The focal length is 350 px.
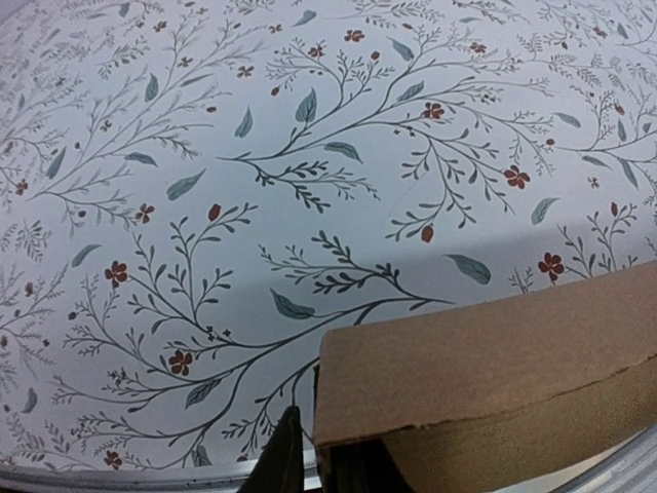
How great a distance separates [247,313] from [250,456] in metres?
0.130

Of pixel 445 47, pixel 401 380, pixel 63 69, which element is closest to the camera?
pixel 401 380

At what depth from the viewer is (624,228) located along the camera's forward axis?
0.630ft

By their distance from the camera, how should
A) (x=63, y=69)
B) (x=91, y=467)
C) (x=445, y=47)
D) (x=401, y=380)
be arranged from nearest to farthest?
(x=401, y=380) < (x=91, y=467) < (x=445, y=47) < (x=63, y=69)

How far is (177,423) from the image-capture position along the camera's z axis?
179 mm

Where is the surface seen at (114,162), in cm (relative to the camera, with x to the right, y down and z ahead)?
(-16.5, -6.1, 23.5)

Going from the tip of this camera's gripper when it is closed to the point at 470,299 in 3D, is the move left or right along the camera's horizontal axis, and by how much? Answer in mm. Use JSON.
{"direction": "right", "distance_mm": 84}

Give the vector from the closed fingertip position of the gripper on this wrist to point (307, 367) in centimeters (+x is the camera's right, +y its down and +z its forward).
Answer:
(-1.0, 1.7, 9.3)

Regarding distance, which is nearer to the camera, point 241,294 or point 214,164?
point 241,294

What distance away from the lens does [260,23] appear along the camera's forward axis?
26.5 cm

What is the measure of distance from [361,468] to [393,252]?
0.146 meters

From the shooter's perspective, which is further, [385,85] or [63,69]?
[63,69]

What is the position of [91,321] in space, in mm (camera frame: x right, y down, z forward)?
(-161, 56, 200)

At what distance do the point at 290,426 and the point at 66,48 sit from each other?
46.2 centimetres

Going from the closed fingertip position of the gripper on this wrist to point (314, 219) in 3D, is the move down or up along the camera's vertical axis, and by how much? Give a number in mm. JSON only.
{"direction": "up", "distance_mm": 66}

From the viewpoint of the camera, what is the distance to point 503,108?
224 mm

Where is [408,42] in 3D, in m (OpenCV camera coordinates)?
(0.067, -0.160, 0.247)

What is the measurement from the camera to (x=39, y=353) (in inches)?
7.71

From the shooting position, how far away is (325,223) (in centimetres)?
20.8

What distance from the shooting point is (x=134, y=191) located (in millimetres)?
226

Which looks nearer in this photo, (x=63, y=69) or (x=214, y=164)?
(x=214, y=164)

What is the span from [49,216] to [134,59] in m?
0.165

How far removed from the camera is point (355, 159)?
219mm

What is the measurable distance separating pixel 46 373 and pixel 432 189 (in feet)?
1.000

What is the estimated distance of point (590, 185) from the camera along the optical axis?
0.203 metres

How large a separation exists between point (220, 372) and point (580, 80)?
0.362 metres

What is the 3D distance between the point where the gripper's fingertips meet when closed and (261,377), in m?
0.103
